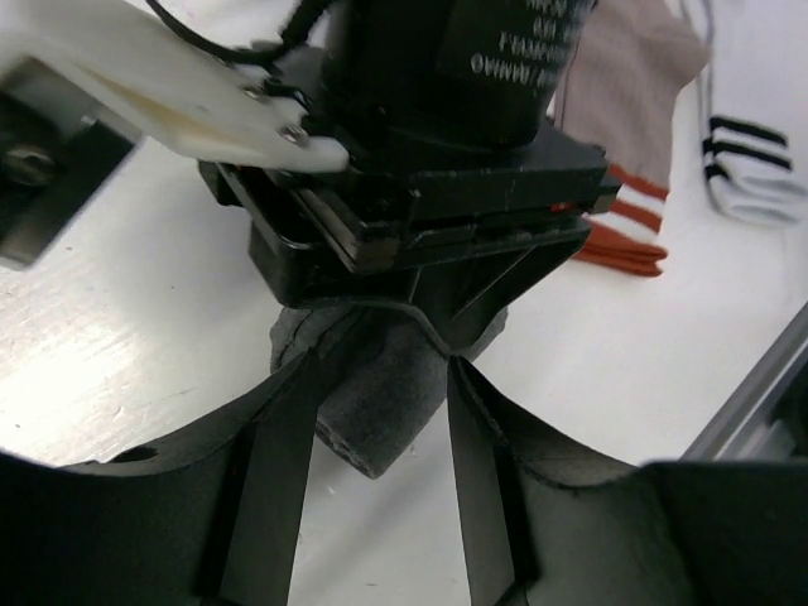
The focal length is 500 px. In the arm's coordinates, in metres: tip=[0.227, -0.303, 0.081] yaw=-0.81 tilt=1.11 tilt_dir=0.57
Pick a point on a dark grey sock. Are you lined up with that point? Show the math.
Dark grey sock: pixel (388, 394)
Where the gripper would land if lowered straight down: (349, 371)
Offset right in the picture ≈ 0.014 m
Offset up in the picture ≈ -0.008 m
Picture right, in the arm's axes = (cos(yaw), sin(yaw)) = (cos(-0.81), sin(-0.81)) = (0.689, -0.724)
Picture up, in the arm's axes = (-sin(yaw), cos(yaw)) = (0.724, 0.689)
Move = offset right · picture right + offset up · picture up = 0.014 · (0.689, -0.724) + (-0.008) · (0.724, 0.689) = (0.004, -0.016) m
Goal = tip + move = (0.227, -0.303) + (0.004, -0.016) = (0.231, -0.319) m
Distance to move = √(0.004² + (-0.016)²) = 0.016 m
Lined up (within 0.02 m)? 0.016 < 0.02, so yes
